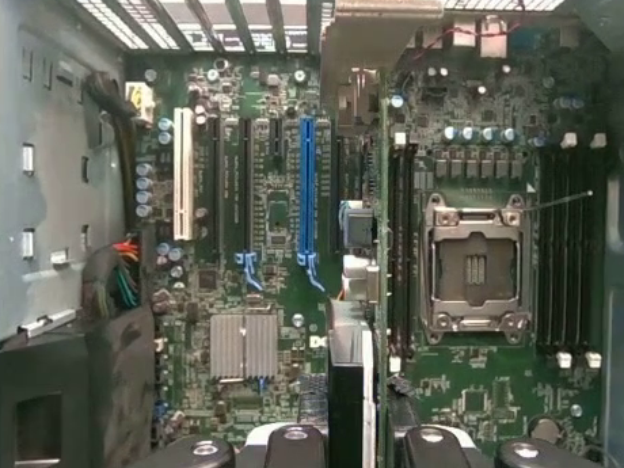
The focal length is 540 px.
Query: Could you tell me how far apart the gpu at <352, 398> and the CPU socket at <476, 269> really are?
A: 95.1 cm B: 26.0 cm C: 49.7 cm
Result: B
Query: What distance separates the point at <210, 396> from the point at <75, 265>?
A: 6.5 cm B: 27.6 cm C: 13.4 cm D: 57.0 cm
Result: C
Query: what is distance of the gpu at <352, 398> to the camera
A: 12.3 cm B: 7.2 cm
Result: A
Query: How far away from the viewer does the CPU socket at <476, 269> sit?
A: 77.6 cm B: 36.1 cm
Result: B
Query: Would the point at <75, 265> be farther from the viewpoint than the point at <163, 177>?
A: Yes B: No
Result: B
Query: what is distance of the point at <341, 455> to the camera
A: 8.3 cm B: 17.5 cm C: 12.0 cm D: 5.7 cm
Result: C
